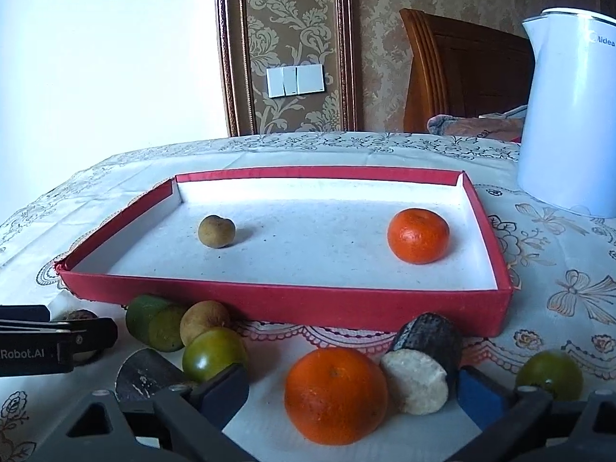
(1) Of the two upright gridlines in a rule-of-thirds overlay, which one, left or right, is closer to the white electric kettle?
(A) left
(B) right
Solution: (B) right
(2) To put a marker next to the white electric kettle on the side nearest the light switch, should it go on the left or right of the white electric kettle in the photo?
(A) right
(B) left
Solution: (B) left
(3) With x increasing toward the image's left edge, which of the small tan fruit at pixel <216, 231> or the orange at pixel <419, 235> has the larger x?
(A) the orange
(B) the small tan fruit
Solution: (B) the small tan fruit
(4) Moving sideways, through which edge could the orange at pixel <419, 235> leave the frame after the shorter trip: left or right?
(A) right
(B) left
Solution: (A) right
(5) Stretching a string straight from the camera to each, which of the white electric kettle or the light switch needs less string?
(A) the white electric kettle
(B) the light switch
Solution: (A) the white electric kettle
